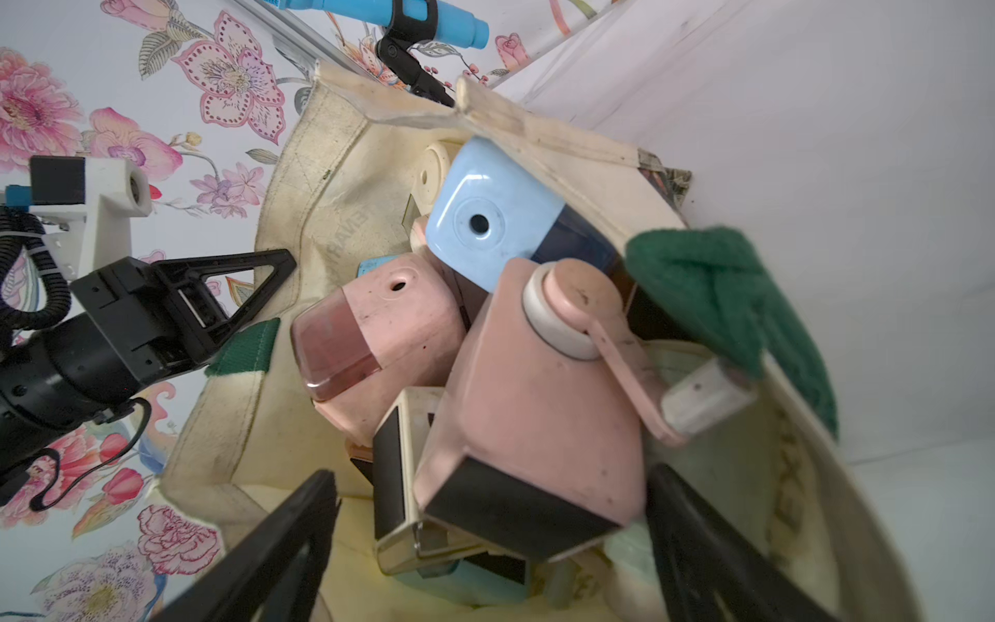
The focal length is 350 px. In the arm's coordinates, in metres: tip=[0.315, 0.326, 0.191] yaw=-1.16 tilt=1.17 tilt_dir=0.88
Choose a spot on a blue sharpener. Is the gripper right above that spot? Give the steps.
Blue sharpener: at (496, 214)
Spot straight below the gripper: (710, 502)
Offset right in the image: about 0.000 m
Offset up in the image: about 0.095 m
Image right, in the arm's axes = (cos(yaw), sin(yaw)) = (cos(-1.16), sin(-1.16)) = (0.399, -0.917)
Image up, in the arm's axes = (-sin(yaw), cos(yaw)) = (0.917, 0.399)
Move = offset right * image right + offset up * image up = 0.000 * (0.399, -0.917) + 0.095 * (0.917, 0.399) = (0.087, 0.038) m
Target = tip + move = (0.315, 0.326) + (0.087, 0.038) = (0.402, 0.364) m
Distance to move = sqrt(0.087^2 + 0.038^2) = 0.095 m
Lined up (within 0.02 m)? 0.095 >= 0.02, so no
